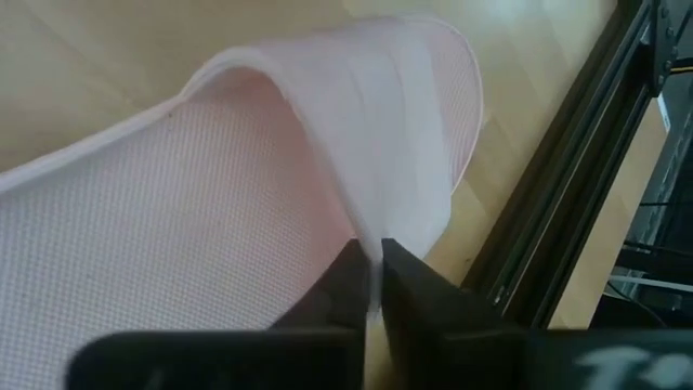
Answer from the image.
Say the depth of point (119, 152). Answer in m. Leave out the unit. 0.119
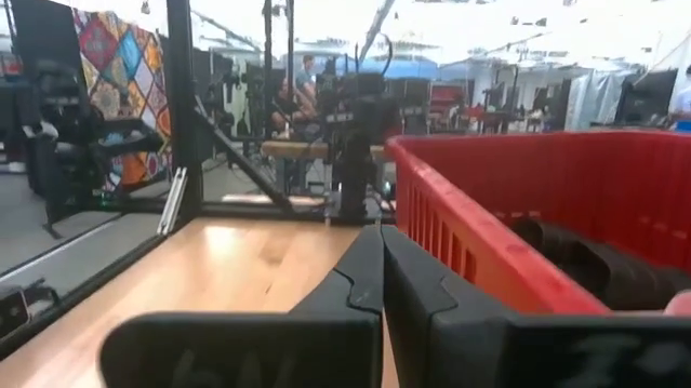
Say the depth of point (510, 78). Answer in m. Leave out the unit. 5.122
